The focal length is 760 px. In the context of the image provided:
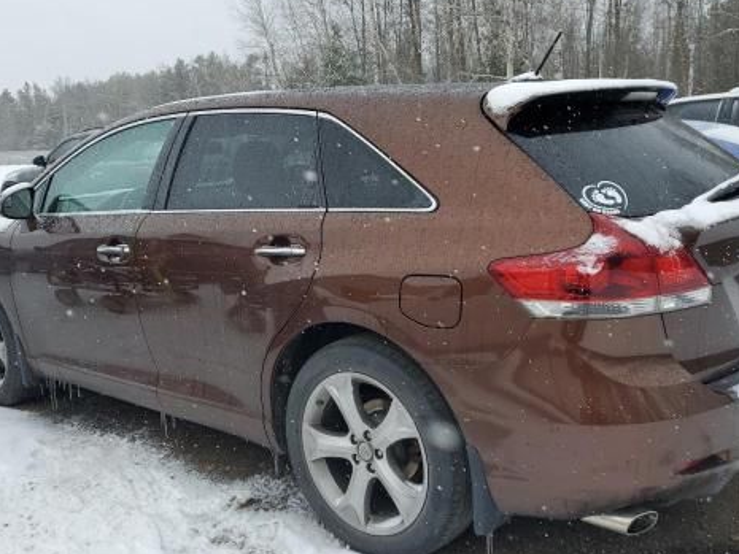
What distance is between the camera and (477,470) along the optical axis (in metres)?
2.41

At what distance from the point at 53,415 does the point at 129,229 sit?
1561 mm

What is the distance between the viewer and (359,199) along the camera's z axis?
8.77 feet

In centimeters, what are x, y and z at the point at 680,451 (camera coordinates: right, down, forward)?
(89, 50, 219)

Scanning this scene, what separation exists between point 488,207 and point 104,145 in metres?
2.33

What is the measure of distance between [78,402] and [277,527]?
2.11 m

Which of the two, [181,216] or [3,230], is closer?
[181,216]

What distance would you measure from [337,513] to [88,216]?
6.37ft

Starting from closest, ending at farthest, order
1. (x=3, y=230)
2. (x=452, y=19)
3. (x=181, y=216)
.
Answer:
(x=181, y=216)
(x=3, y=230)
(x=452, y=19)

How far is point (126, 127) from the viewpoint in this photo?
3.74 metres

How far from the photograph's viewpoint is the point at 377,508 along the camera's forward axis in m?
2.80

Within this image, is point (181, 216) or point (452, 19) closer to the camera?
point (181, 216)

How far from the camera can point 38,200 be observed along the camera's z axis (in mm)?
4086

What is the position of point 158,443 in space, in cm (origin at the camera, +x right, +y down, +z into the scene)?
(-108, 85, 387)

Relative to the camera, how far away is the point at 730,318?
234 centimetres

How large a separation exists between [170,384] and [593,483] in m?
1.93

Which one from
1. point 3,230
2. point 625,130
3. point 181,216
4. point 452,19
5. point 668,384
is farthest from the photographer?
point 452,19

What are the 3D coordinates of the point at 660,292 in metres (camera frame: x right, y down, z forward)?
(0.81, 0.04, 2.15)

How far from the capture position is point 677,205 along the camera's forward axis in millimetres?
2351

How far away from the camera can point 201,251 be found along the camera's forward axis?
309 cm

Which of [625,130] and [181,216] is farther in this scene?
[181,216]

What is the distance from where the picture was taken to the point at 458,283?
2.31 m

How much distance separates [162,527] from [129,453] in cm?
83
